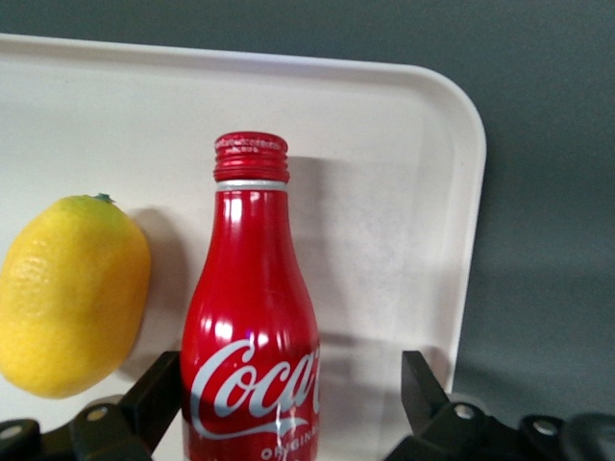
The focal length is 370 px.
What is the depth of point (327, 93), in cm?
17.1
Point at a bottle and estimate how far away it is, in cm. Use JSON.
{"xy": [251, 337], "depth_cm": 11.9}
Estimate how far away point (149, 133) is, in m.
0.182
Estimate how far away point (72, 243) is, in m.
0.133
